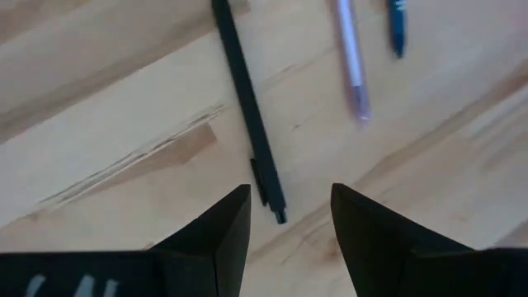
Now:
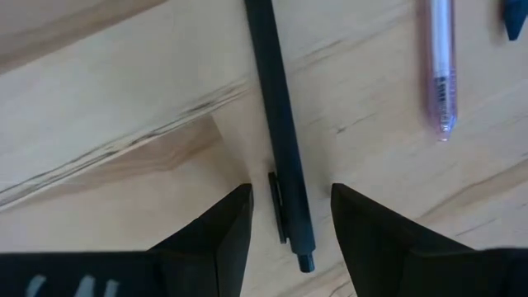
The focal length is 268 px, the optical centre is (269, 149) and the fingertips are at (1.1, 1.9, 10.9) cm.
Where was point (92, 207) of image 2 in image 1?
[131, 193]
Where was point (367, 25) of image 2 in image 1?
[306, 56]
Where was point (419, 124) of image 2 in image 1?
[348, 118]
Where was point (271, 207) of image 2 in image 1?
[254, 181]
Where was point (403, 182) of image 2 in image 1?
[342, 158]
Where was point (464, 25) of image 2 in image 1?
[369, 51]
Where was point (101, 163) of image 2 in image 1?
[135, 163]
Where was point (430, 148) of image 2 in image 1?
[357, 134]
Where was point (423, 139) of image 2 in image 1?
[352, 128]
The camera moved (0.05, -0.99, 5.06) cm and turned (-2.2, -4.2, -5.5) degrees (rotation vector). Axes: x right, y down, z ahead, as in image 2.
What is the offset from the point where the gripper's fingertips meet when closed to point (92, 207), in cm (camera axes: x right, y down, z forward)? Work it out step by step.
Same point in image 1: (131, 193)
Lens distortion: small
Corrected for the turn = (131, 193) rotated by (2.2, 4.2, 5.5) degrees = (153, 169)
Parallax in x = 153 - 92 = 61 px
Pixels from centre = 153 - 269 = -116 px
Depth = (focal length * move right - pixels from centre * move ahead) / parallax = (268 * 0.05 - (-116) * 5.06) / 61 = (13.4 - (-586.96)) / 61 = 600.36 / 61 = 9.8 cm
Right of the camera = (x - centre x) * depth / focal length = (92 - 269) * 9.8 / 268 = -6.5 cm
Down from the camera = (y - centre y) * depth / focal length = (207 - 149) * 9.8 / 268 = 2.1 cm
Offset = (right, down, depth) - fingertips = (-6.5, 2.1, 9.8) - (1.1, 1.9, 10.9) = (-7.6, 0.2, -1.1) cm
Between the fingers? no
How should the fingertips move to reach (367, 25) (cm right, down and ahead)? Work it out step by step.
Same point in image 1: (306, 56)
Lens distortion: small
Corrected for the turn = (306, 56) rotated by (2.2, 4.2, 5.5) degrees = (336, 48)
Parallax in x = 336 - 367 = -31 px
Pixels from centre = 336 - 269 = 67 px
Depth = (focal length * move right - pixels from centre * move ahead) / parallax = (268 * 0.05 - 67 * 5.06) / (-31) = (13.4 - 339.02) / (-31) = -325.62 / (-31) = 10.5 cm
Right of the camera = (x - centre x) * depth / focal length = (367 - 269) * 10.5 / 268 = 3.8 cm
Down from the camera = (y - centre y) * depth / focal length = (25 - 149) * 10.5 / 268 = -4.9 cm
Offset = (right, down, depth) - fingertips = (3.8, -4.9, 10.5) - (1.1, 1.9, 10.9) = (2.7, -6.8, -0.4) cm
Between the fingers? no
